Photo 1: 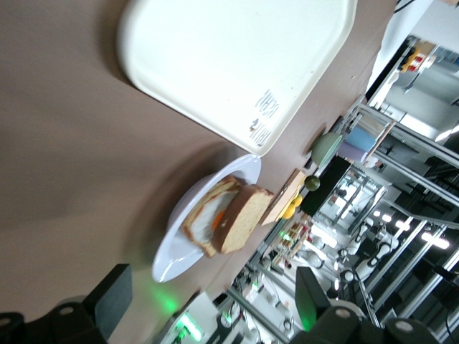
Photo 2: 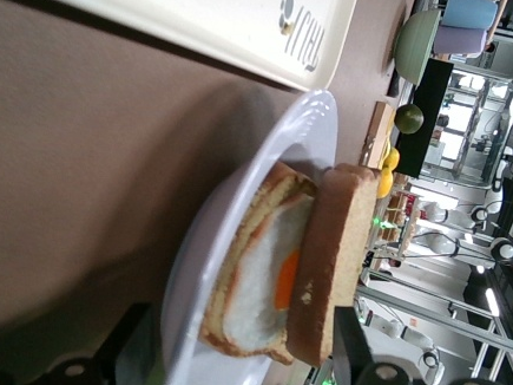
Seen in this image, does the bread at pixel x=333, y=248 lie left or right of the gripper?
right
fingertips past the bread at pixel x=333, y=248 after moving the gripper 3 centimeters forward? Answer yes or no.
No
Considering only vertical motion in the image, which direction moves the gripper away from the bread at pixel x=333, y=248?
down
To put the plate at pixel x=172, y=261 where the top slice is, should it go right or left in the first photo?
right
